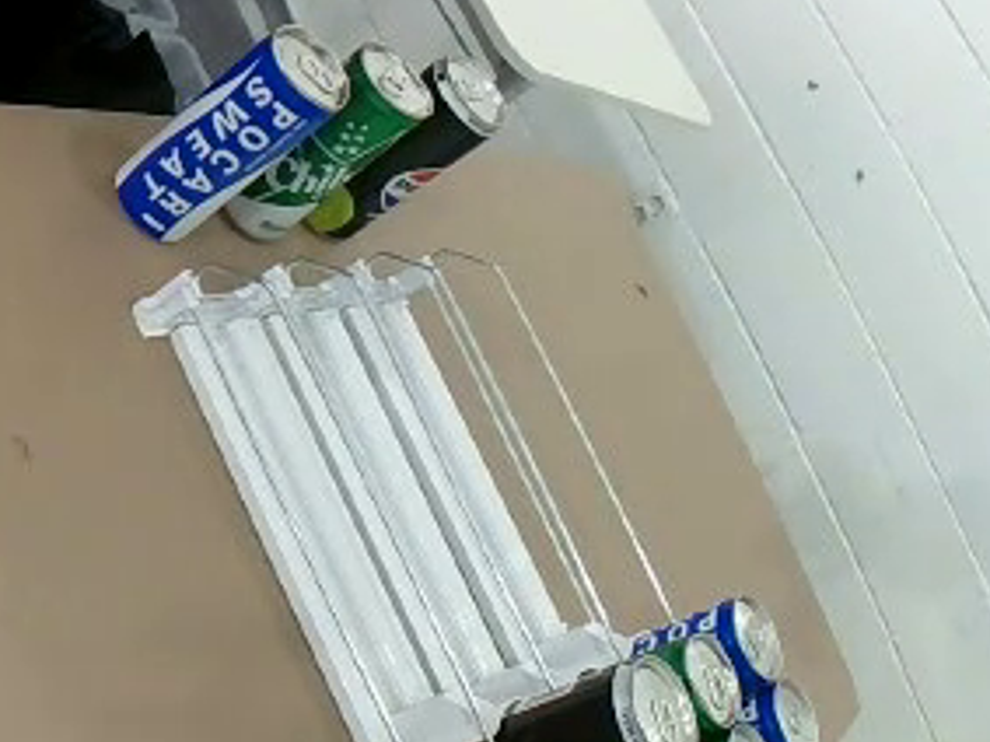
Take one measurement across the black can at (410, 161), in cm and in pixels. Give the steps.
Physical size ≈ 12.9 cm
Edge pixels: (352, 234), (484, 70)
Apparent size = sqrt((484 - 352)^2 + (234 - 70)^2) = 211 px
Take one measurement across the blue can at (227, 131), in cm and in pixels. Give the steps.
Physical size ≈ 5.1 cm
Edge pixels: (197, 98), (262, 171)
Apparent size = sqrt((262 - 197)^2 + (171 - 98)^2) = 98 px
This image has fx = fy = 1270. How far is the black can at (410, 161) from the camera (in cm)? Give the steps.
Depth = focal length * physical size / apparent size = 1270 * 12.9 / 211 = 77.6 cm
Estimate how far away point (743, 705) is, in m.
0.669
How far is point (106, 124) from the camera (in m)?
0.674
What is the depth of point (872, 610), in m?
2.064
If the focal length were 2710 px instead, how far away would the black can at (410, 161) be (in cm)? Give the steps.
Depth = focal length * physical size / apparent size = 2710 * 12.9 / 211 = 165.7 cm
